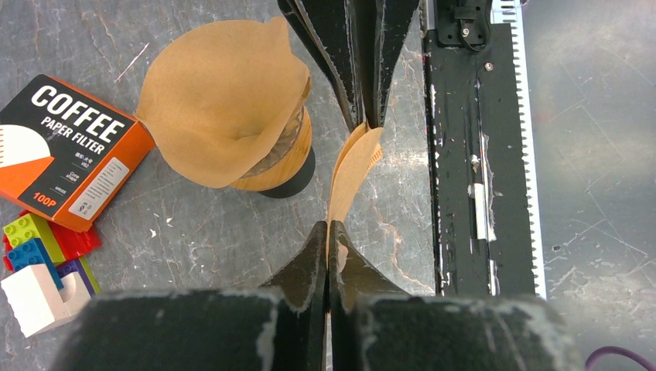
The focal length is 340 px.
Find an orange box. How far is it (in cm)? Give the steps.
Location: (76, 144)
Edge pixels: (34, 212), (93, 97)
Apparent span = √((93 - 34)² + (212 - 97)²) = 129 px
True span ≈ 14.0 cm
Depth = focal length × true span / apparent span = 340 × 14.0 / 129 = 36.9 cm
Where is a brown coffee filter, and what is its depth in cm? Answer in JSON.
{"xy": [226, 88], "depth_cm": 24.4}
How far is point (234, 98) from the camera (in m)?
0.25
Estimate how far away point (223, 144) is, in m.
0.26
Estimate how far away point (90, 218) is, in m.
0.38
